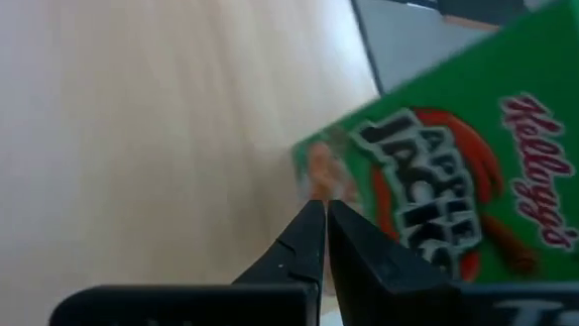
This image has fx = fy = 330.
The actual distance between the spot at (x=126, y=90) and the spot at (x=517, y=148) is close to 13.8 cm.
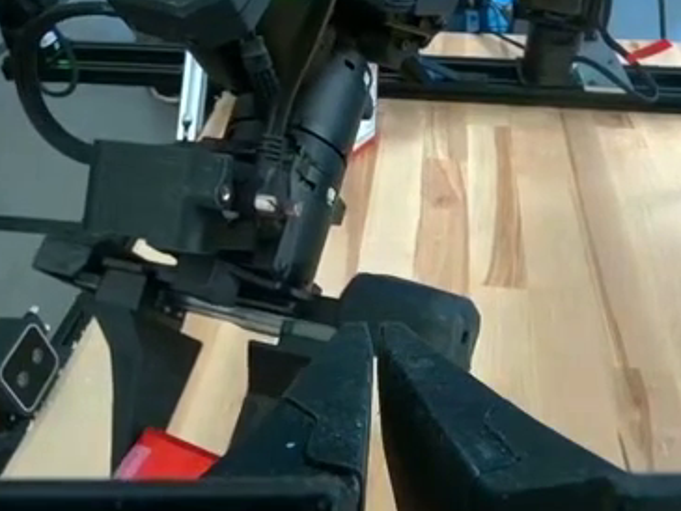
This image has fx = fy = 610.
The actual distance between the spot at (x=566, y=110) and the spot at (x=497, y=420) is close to 65.4 cm.
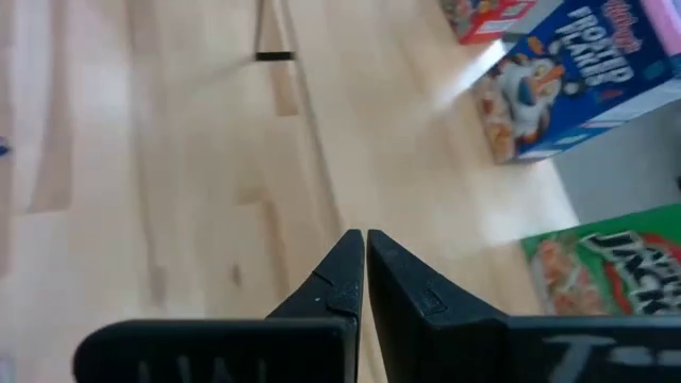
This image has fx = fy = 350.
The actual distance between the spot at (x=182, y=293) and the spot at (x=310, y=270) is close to 11.9 cm.
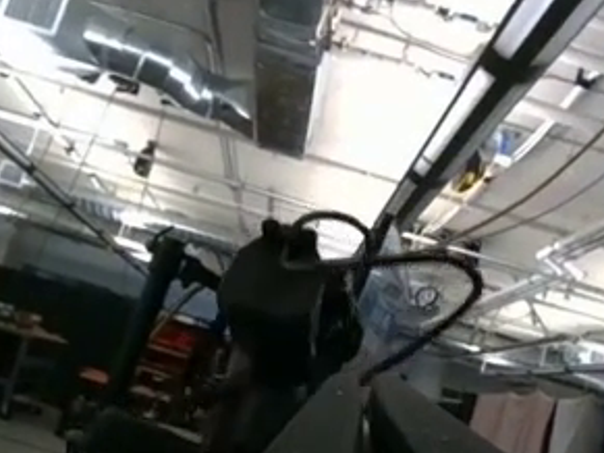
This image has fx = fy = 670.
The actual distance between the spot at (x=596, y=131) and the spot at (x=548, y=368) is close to 247.7 cm.
